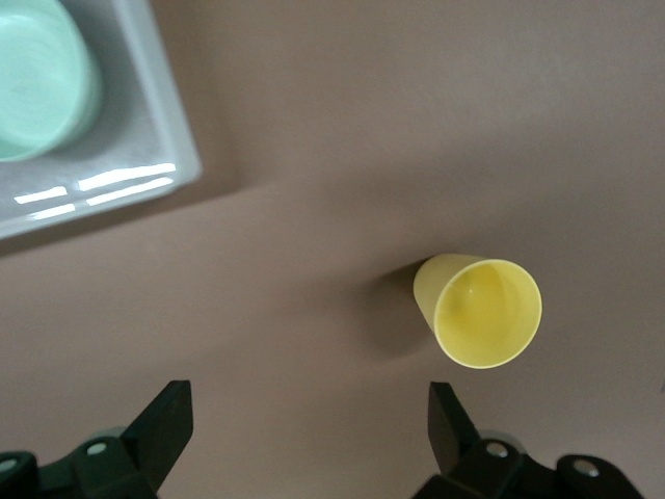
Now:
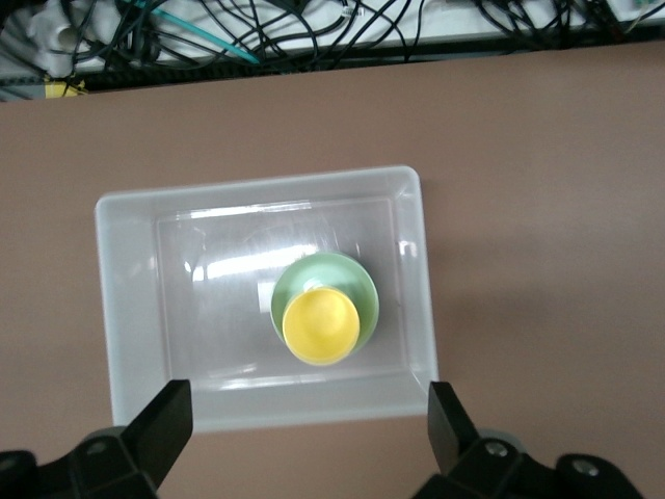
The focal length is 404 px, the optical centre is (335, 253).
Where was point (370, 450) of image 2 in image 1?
[167, 298]
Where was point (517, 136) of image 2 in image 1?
out of view
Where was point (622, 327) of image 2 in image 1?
[501, 55]
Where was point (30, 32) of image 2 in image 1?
out of view
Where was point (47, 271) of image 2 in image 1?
out of view
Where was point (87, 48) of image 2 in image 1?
out of view
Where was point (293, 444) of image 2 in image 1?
[50, 311]
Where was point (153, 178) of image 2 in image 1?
out of view
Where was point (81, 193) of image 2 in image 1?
out of view
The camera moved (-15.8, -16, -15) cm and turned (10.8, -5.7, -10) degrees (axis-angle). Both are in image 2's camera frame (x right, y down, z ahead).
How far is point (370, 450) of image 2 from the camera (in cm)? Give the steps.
Same point in image 1: (167, 298)
Lens distortion: small
Corrected for the turn = (167, 298) rotated by (-10.8, 5.7, 10) degrees = (196, 347)
Shift in x = 196 - 370 = -174 px
Pixels from centre = 196 - 335 = -139 px
Depth = (focal length * move right - pixels from centre * move ahead) / shift = (404 * (-15.8) - (-139) * (-15)) / (-174) = (-6383.2 - 2085) / (-174) = -8468.2 / (-174) = 48.7 cm
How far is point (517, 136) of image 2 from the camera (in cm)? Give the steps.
Same point in image 1: out of view, so can't triangulate
Depth by eye ≈ 48.6 cm
